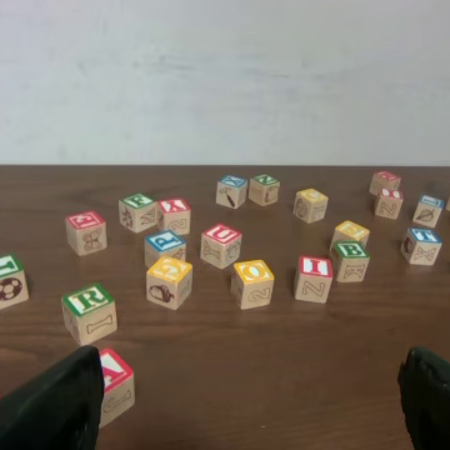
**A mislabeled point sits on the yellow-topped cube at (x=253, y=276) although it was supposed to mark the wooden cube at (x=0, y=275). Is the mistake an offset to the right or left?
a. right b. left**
a

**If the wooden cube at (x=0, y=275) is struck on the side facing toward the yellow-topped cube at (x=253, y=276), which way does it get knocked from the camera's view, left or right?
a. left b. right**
a

